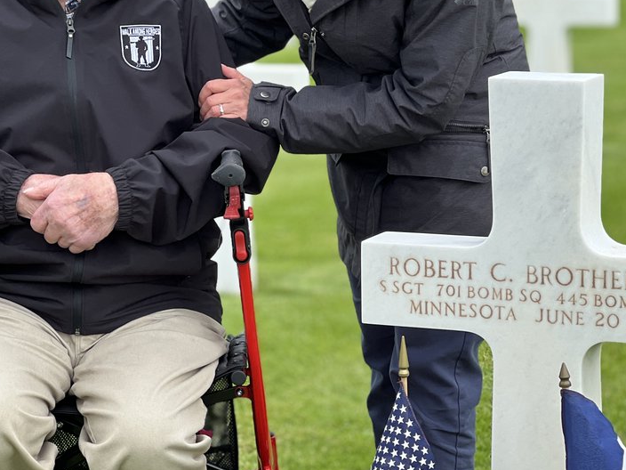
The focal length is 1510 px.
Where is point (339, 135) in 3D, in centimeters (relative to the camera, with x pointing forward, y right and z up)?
(310, 5, 20)

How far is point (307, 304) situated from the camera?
6.17 meters

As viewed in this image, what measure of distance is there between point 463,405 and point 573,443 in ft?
1.89

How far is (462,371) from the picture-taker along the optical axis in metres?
3.23

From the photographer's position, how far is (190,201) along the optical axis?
10.2 feet

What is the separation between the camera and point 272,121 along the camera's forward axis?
3.17 metres

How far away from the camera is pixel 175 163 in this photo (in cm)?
310

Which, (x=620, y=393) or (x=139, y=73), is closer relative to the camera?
(x=139, y=73)

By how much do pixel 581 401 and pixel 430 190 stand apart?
673 mm

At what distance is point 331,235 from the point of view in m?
7.49

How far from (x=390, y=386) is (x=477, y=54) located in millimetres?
818

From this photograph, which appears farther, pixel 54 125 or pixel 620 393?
pixel 620 393

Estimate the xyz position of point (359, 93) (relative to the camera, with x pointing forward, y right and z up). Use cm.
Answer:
(311, 10, 29)

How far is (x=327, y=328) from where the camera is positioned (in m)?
5.83

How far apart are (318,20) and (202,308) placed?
0.67 metres

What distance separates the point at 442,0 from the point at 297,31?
1.36ft

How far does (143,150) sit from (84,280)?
11.8 inches

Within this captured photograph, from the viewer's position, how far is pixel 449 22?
3002 mm

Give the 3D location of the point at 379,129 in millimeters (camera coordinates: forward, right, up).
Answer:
(3053, 134, 213)

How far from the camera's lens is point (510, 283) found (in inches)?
110

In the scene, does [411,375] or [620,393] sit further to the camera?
[620,393]
